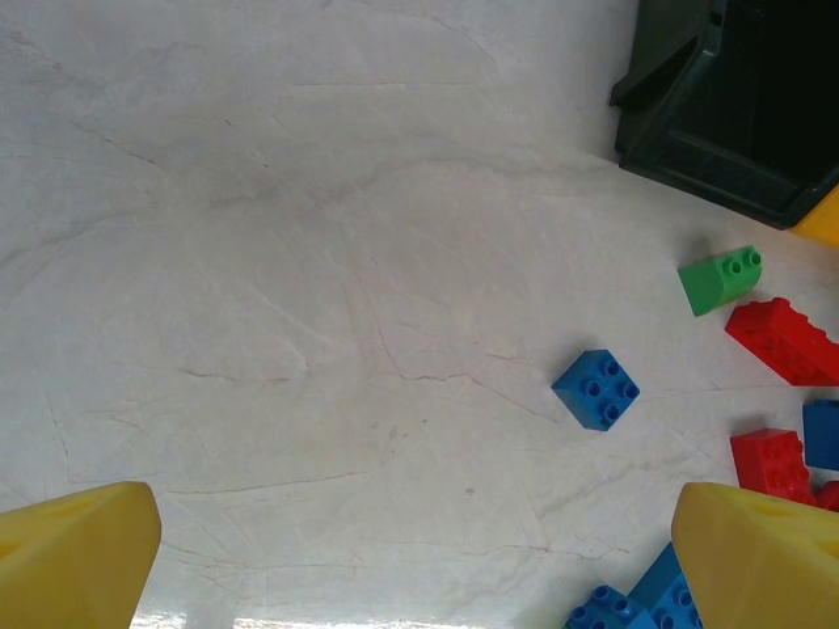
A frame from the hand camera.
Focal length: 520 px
Q: If a tag for the gripper must sit beside it facing away from the square blue brick @ (819, 412), should it go on the gripper's left or right side?
A: Left.
Q: In 'from the camera, the blue lego @ (595, 389) is on the ___ of the square blue brick @ (819, 412)', which option is incorrect, left or right?
A: Right.
Q: Reading the camera's view from left to right, is the gripper reached before the green lego @ (717, 281)?
A: Yes.
Q: Would packing the green lego @ (717, 281) away shrink the tally of items right of the gripper in the camera's view?
A: Yes.
Q: Scanning the photo from top to bottom, do you reach the blue lego @ (595, 389) after the green lego @ (717, 281)?
A: Yes.
Q: Sweeping upward from the bottom border of the picture, would the green lego @ (717, 281) be reached after the blue lego @ (595, 389)?
A: Yes.
